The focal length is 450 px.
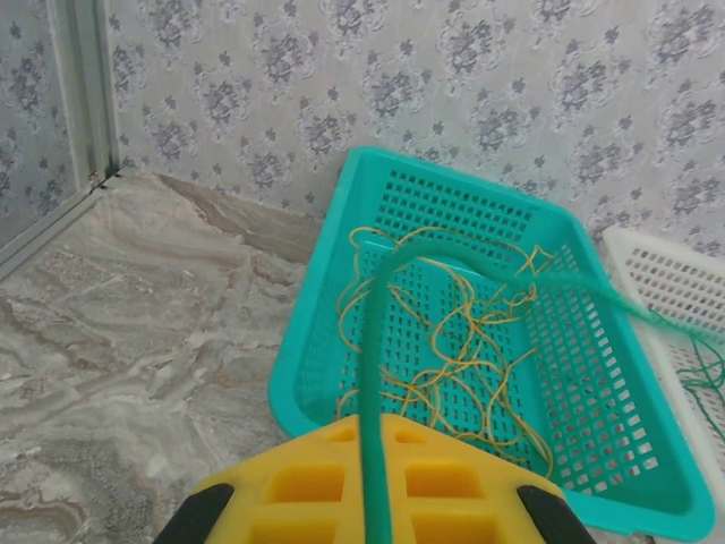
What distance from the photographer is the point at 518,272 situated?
1.689ft

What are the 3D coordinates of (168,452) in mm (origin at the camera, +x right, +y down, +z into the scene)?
(-133, 120, 293)

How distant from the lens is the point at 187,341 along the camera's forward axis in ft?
1.183

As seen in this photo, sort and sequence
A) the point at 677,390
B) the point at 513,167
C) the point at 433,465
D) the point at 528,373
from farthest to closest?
the point at 513,167
the point at 528,373
the point at 677,390
the point at 433,465

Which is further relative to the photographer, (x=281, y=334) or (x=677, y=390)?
(x=281, y=334)

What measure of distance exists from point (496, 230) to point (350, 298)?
19.2 cm

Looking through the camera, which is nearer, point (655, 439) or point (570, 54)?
point (655, 439)

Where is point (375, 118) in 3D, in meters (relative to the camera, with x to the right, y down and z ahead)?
(0.008, -0.164, 0.472)

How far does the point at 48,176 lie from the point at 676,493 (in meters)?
0.615

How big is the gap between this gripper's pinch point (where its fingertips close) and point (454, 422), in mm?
292

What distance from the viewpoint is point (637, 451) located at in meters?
0.296

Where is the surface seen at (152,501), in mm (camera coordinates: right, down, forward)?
(-132, 140, 270)

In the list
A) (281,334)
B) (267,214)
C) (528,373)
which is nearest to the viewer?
(281,334)

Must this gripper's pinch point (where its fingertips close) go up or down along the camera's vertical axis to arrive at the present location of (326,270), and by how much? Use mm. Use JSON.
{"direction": "up", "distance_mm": 37}

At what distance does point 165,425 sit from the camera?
306 millimetres

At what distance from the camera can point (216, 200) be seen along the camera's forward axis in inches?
20.17

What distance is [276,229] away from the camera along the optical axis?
1.647 feet

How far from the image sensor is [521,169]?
48.6cm

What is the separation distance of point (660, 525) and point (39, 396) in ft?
1.267

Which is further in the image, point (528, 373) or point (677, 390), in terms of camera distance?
point (528, 373)

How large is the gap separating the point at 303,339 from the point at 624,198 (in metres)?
0.417

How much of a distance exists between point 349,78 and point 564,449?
0.393 m

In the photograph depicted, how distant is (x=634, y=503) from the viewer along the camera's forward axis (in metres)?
0.280

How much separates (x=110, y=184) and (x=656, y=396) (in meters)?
0.563

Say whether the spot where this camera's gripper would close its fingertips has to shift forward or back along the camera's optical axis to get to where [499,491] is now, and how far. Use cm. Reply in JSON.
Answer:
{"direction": "back", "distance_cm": 3.1}

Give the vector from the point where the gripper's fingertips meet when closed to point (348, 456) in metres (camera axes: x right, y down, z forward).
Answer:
(-0.005, -0.005, -0.021)

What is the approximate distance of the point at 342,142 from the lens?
1.616ft
